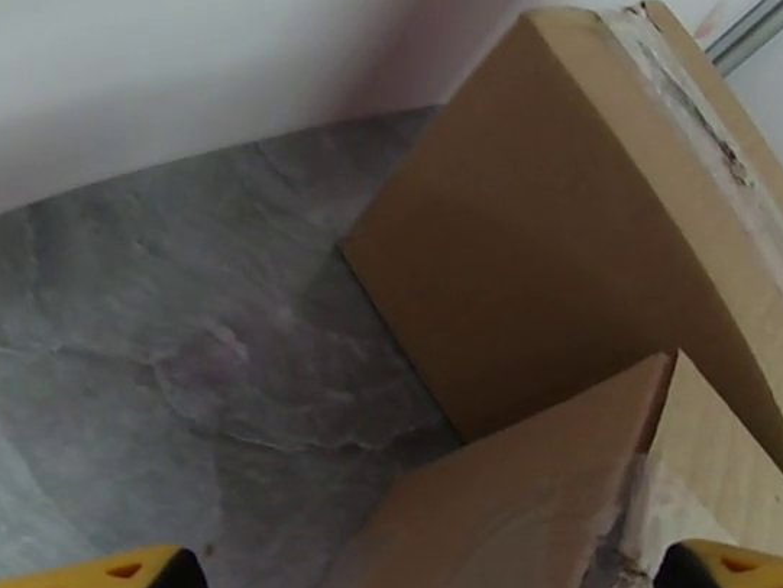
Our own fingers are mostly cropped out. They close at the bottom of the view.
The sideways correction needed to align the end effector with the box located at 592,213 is 5.0 cm to the right.
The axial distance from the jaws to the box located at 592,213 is 12.7 cm.
